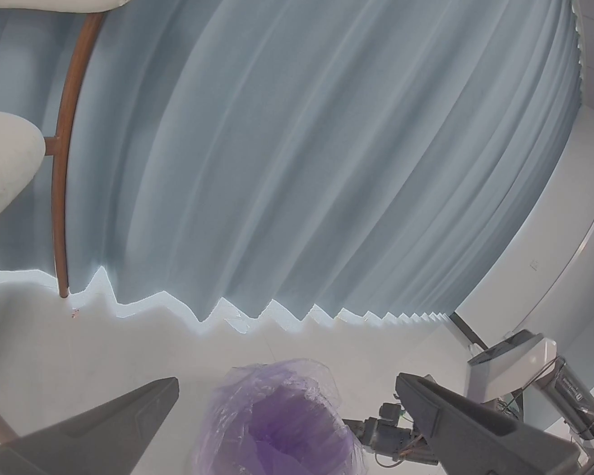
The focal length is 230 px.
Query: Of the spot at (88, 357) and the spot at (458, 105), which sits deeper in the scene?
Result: spot at (458, 105)
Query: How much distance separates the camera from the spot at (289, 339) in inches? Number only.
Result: 29.3
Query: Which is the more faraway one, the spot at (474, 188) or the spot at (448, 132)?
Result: spot at (474, 188)
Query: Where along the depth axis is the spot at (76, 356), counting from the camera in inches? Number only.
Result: 13.0
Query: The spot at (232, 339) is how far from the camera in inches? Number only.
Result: 24.5
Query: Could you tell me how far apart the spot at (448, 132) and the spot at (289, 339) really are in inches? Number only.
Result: 34.4
